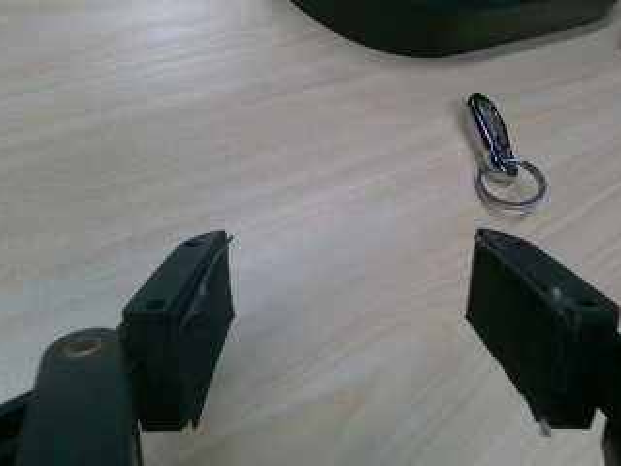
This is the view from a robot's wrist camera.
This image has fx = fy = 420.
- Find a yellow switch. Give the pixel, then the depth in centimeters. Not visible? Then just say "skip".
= skip
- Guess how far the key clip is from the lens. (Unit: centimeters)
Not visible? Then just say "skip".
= 19.7
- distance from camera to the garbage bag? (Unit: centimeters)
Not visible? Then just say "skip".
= skip
